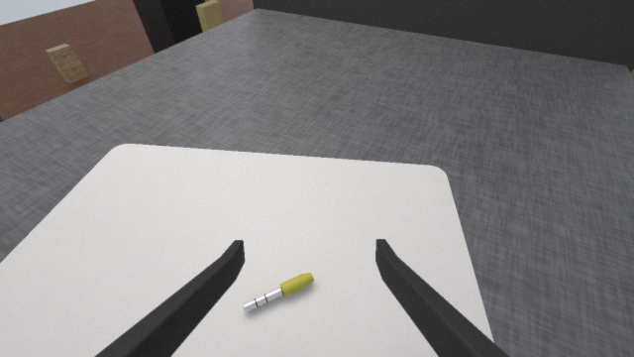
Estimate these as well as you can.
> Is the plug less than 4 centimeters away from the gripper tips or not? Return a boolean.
false
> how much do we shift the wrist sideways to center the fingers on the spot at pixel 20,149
36.1 centimeters left
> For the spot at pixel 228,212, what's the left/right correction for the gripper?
8.3 centimeters left
